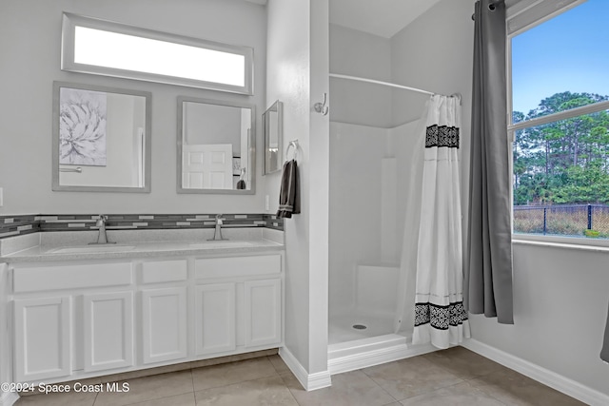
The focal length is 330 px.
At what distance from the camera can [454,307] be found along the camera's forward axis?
2.42 metres

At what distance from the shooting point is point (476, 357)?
2430 millimetres

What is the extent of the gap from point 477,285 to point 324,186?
1.25 meters

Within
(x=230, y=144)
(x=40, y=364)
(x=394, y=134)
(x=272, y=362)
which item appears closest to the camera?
(x=40, y=364)

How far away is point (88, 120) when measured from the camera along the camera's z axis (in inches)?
96.3

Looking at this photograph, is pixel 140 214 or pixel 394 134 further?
pixel 394 134

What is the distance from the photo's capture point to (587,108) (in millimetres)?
1880

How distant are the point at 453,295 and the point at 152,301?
2.08 meters

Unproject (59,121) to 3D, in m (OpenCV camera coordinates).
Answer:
(-1.76, -0.59, 2.38)

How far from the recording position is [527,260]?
2168mm

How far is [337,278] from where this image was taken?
326 centimetres

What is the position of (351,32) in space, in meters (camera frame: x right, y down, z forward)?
(0.48, -1.74, 3.40)

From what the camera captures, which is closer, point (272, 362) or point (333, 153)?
point (272, 362)

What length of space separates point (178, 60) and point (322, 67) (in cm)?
132

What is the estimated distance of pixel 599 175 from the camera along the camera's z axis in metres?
1.85

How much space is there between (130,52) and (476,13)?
2.56 m

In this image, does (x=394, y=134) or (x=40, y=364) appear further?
(x=394, y=134)

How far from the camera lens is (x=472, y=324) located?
8.34ft

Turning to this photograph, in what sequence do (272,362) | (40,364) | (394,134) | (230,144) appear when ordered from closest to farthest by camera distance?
(40,364) < (272,362) < (230,144) < (394,134)

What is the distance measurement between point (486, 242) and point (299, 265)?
1252 millimetres

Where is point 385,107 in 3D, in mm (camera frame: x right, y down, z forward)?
(871, -1018, 3549)

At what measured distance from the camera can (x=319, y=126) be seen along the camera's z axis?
81.1 inches

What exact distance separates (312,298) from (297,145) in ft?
3.27
